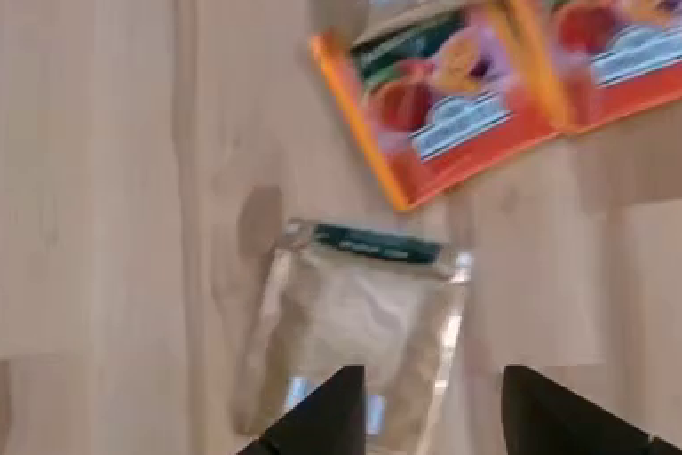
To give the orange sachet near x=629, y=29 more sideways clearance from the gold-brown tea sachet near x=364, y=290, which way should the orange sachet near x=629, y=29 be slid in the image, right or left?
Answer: right
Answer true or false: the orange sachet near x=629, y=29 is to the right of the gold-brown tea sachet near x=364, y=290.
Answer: true
